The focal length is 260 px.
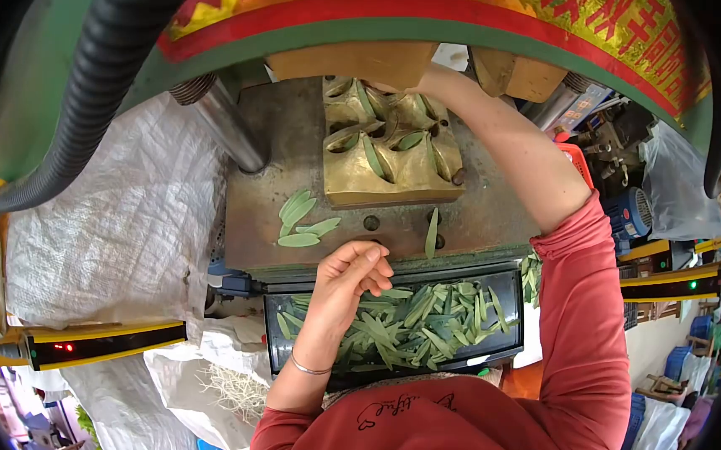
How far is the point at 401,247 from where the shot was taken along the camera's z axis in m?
0.325

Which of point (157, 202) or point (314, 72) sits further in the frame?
point (157, 202)

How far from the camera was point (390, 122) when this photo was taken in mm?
299

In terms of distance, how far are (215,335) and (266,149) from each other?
36.0 cm

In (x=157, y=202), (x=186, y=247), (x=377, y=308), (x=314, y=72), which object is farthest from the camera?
(x=377, y=308)

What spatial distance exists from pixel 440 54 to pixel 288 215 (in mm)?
265

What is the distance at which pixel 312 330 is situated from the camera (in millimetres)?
272

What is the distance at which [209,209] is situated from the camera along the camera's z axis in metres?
0.409

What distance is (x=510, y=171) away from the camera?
0.210 meters

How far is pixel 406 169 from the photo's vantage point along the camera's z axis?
285mm

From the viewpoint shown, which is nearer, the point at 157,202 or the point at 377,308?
the point at 157,202

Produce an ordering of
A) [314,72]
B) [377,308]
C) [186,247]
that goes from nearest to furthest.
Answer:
[314,72]
[186,247]
[377,308]

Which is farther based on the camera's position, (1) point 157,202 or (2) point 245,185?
(2) point 245,185

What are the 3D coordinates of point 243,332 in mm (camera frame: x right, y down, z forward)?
(-294, 268, 560)

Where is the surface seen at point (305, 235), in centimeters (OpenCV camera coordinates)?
(-7.0, 1.3, 32.8)

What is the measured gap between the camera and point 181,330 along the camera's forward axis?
0.276 metres

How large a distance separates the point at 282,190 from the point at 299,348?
21.5cm

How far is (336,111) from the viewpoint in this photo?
309 mm

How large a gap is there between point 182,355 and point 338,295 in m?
0.404

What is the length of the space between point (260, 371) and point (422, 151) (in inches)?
19.36

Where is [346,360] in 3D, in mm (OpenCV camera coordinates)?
(-23, 235, 406)

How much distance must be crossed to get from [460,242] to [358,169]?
0.168 metres

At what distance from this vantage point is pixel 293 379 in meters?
0.287
